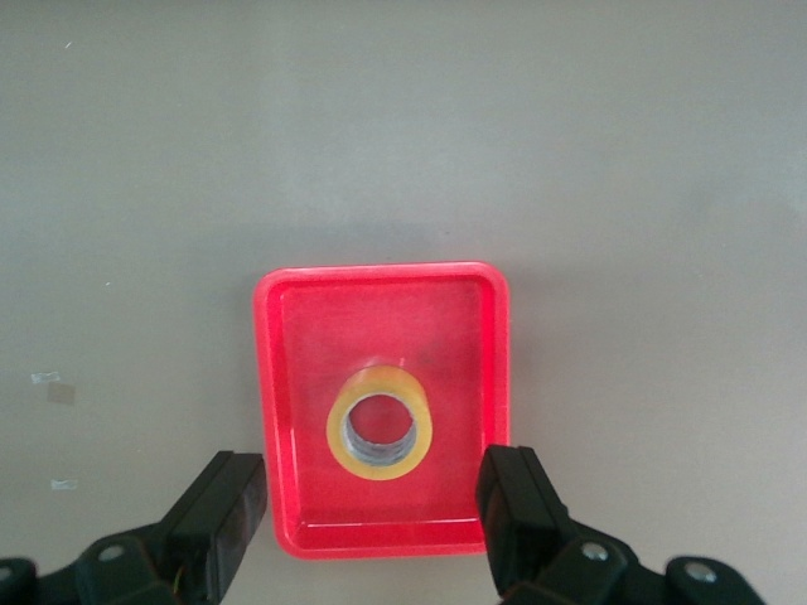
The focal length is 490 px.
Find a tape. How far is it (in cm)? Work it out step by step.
Pixel: (371, 460)
Edges: (379, 366), (379, 479)
Size in the image = 479 − 366 = 113 px
Real size ≈ 12.0 cm
Distance = focal length × real size ÷ size in the image = 490 × 12.0 ÷ 113 = 52.0 cm
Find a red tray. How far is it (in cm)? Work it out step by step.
Pixel: (433, 320)
Edges: (379, 266), (390, 556)
Size in the image = √((390 − 379)² + (556 − 266)²) = 290 px
Real size ≈ 33.1 cm
Distance = focal length × real size ÷ size in the image = 490 × 33.1 ÷ 290 = 55.9 cm
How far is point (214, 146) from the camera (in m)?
0.512
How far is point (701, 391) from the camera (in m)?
0.552
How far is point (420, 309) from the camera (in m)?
0.538
